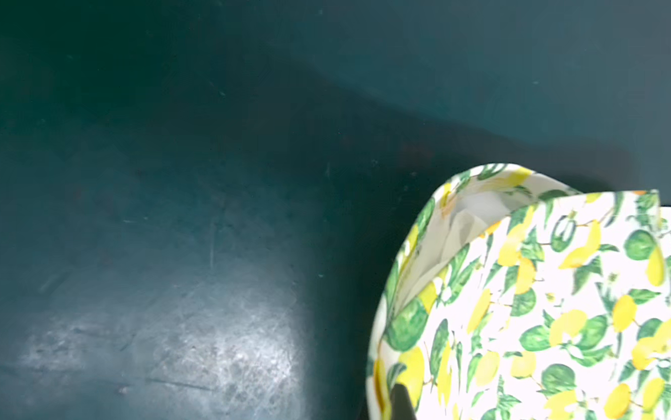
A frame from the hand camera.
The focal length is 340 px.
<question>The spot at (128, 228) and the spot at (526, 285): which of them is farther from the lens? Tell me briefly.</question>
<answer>I think the spot at (526, 285).</answer>
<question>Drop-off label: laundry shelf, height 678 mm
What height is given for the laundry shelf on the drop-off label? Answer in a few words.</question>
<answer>678 mm</answer>
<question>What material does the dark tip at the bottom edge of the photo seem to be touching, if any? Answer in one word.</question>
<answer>Fabric</answer>
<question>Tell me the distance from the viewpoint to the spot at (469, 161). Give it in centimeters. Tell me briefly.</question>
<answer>The camera is 16.8cm from the spot at (469, 161).</answer>
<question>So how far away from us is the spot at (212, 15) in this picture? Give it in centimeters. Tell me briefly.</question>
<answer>About 12.6cm from the camera.</answer>
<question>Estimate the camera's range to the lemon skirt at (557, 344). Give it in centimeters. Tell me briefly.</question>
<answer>It's about 19.1cm away.</answer>
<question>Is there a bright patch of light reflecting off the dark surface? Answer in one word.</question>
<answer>Yes</answer>
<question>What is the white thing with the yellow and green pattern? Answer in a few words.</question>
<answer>Lemon-print fabric item</answer>
